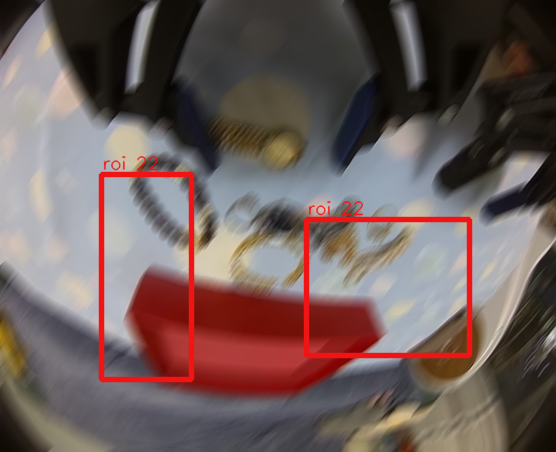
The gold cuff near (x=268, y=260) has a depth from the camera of 17 cm.
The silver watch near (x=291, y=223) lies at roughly 14 cm from the camera.
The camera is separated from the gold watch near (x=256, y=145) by 11 cm.
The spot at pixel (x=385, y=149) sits 12 cm from the camera.
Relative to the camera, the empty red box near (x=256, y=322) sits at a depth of 16 cm.
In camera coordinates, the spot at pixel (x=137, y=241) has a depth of 15 cm.
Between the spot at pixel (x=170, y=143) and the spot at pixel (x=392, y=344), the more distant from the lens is the spot at pixel (x=392, y=344).
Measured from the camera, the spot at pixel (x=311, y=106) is 11 cm away.
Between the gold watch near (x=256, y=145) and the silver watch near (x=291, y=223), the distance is 5 cm.
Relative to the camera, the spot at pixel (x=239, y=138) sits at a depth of 11 cm.
